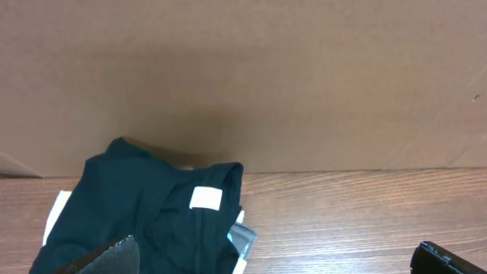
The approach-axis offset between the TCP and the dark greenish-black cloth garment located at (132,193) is 0.22 m.
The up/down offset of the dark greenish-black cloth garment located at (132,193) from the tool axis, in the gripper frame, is 0.13 m down.
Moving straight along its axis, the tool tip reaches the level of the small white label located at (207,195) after 0.22 m.
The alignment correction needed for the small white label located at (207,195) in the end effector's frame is 0.08 m to the left and 0.13 m down.
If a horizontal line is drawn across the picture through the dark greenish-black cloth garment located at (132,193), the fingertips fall below it.
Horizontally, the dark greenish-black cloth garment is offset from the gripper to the left.
